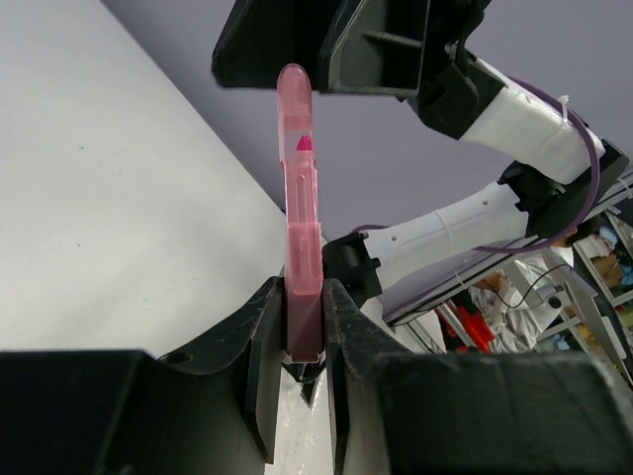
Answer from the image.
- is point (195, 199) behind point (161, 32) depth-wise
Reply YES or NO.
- NO
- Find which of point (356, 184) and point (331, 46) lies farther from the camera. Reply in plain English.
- Point (356, 184), I'd say.
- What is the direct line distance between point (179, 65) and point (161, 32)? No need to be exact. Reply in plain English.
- Around 6 cm.
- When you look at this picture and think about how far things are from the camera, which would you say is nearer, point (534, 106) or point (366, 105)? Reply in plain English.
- point (534, 106)
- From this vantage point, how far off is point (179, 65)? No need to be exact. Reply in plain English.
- I'd say 72 cm.
